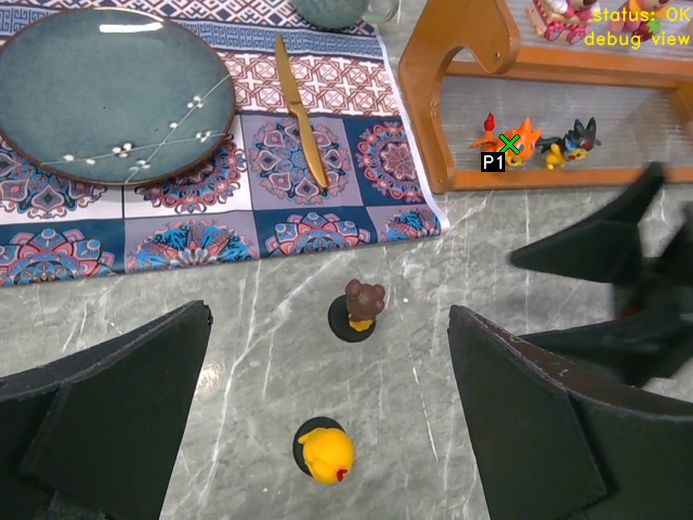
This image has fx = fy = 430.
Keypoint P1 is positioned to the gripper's right.
